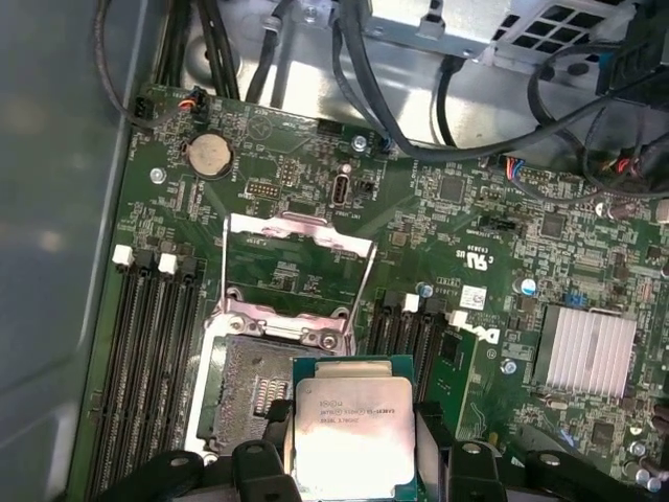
pixel [596, 190] z distance from camera	219 mm.
pixel [572, 305] depth estimate	219 mm.
pixel [518, 265] / pixel [316, 414] distance	135 mm.
camera depth of pixel [316, 414]	150 mm.
pixel [239, 17] z distance from camera	220 mm.
pixel [177, 325] z-depth	203 mm.
